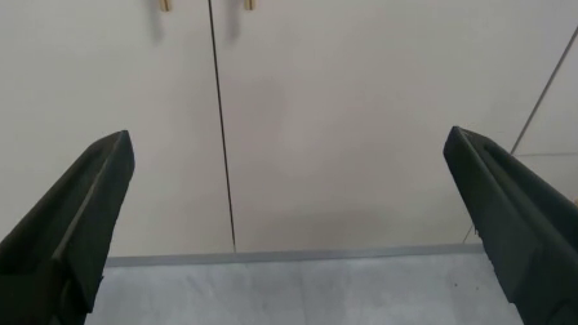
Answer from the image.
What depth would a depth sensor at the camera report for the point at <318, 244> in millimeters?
680 mm
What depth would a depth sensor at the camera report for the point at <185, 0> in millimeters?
391 mm
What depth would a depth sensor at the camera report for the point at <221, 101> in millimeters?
474 mm
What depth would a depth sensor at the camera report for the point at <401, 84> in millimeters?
480 mm
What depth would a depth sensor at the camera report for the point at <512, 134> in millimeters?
550 mm
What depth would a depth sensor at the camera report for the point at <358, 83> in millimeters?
474 mm
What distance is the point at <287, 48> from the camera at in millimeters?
435 mm
